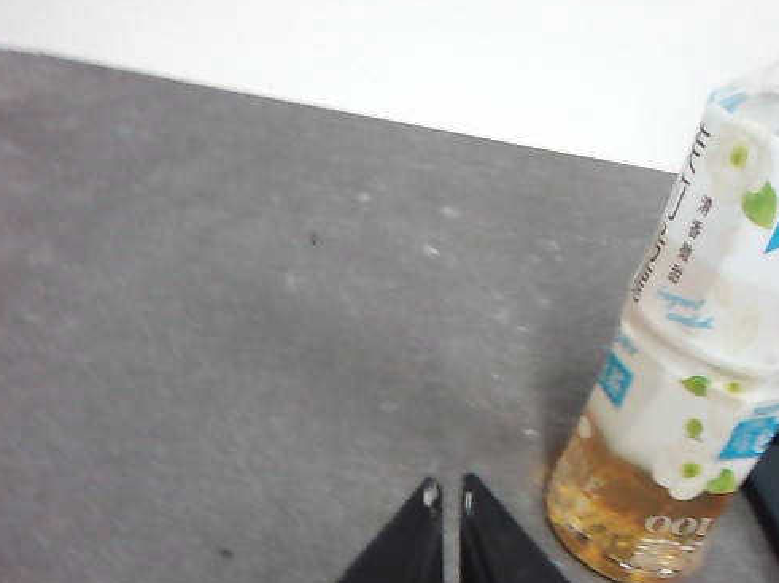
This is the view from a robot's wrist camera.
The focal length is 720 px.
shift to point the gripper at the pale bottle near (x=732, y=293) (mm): 79 to the right; 7 up
